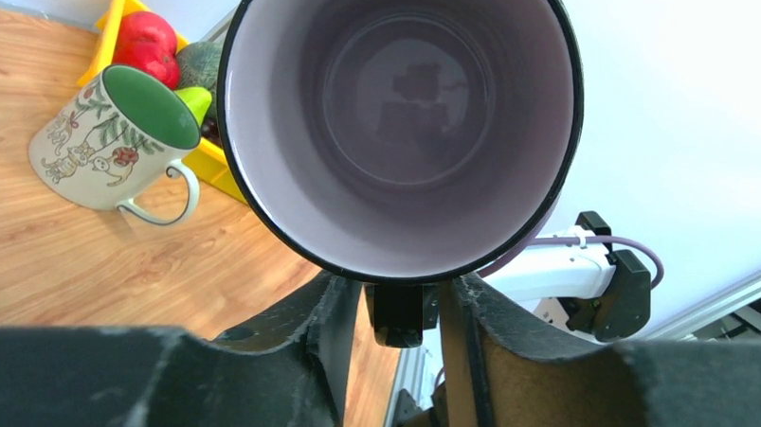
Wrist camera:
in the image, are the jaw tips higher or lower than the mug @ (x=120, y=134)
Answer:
lower
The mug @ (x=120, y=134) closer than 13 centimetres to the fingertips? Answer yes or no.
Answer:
no
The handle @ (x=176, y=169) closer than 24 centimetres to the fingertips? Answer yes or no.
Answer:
no
